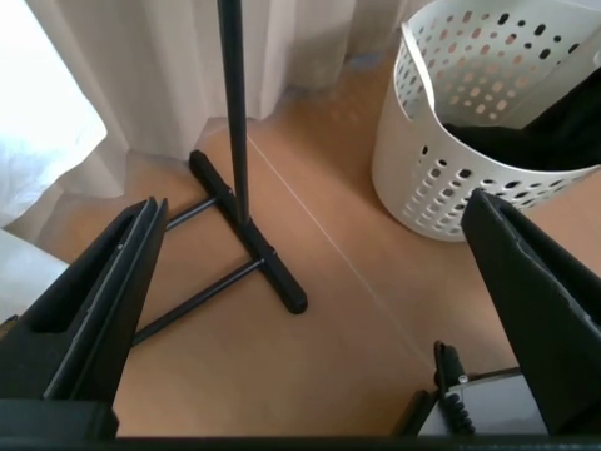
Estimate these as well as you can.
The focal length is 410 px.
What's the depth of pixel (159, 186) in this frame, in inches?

33.9 in

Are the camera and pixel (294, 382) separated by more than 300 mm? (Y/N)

Y

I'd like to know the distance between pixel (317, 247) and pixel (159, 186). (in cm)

35.9 cm

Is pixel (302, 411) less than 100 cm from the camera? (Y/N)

Y

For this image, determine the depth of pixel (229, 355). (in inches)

28.7 in

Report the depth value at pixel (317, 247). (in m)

0.835 m

